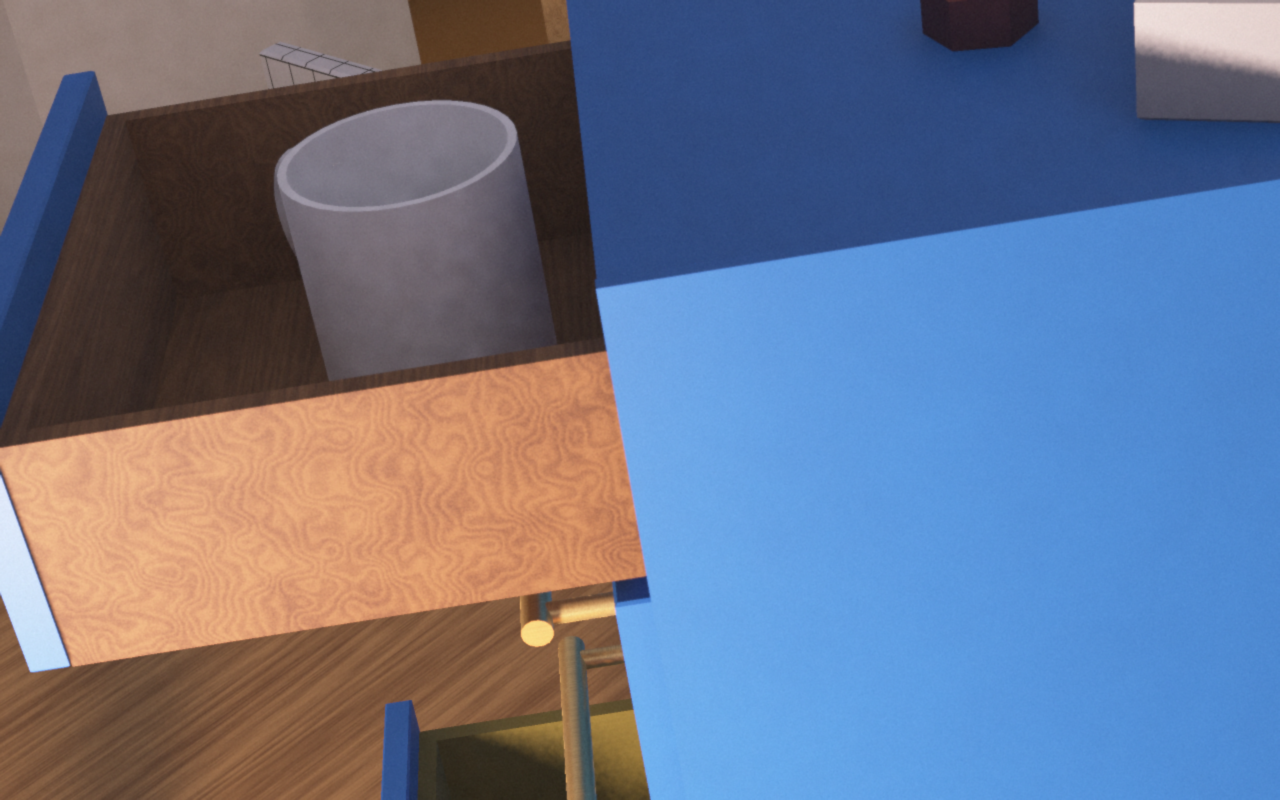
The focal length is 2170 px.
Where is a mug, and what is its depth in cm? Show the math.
Location: (417, 251)
Opposite edges: (297, 258), (532, 214)
Size in the image = √((532 − 297)² + (258 − 214)²) = 239 px
Physical size ≈ 7.9 cm
Distance from the camera = focal length × physical size ÷ size in the image = 2170 × 7.9 ÷ 239 = 71.7 cm
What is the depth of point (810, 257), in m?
0.587
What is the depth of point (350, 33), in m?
3.597
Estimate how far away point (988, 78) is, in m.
0.665
